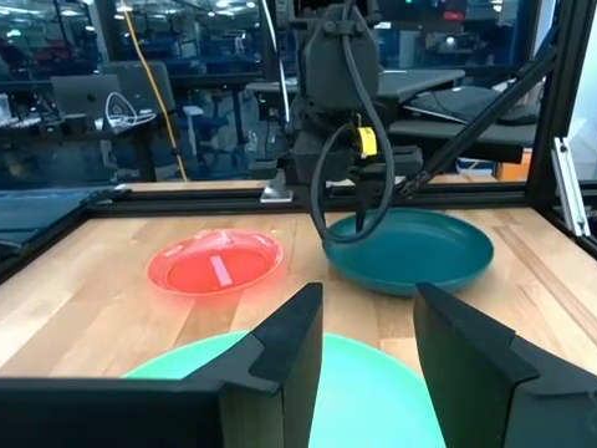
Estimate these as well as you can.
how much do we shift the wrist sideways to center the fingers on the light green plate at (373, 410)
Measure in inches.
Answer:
Right 0.8 in.
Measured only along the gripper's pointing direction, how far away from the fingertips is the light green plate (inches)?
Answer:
4.9 in.
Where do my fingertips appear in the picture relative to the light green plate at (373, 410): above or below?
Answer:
Above.
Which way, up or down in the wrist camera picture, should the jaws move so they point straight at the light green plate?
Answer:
Down.
